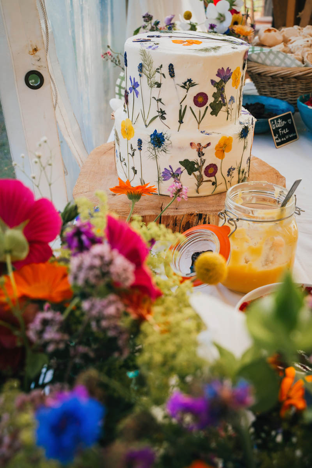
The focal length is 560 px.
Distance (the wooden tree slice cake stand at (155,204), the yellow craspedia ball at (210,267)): 45.5 centimeters
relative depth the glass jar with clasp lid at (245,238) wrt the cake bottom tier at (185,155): -16.9 centimeters
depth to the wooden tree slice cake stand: 94.4 centimeters
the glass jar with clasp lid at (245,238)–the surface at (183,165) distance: 22.6 centimeters
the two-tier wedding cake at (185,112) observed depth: 90.5 centimeters
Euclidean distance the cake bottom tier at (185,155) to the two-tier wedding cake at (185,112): 6.9 centimeters
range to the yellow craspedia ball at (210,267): 49.9 centimeters
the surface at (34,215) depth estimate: 50.0 centimeters
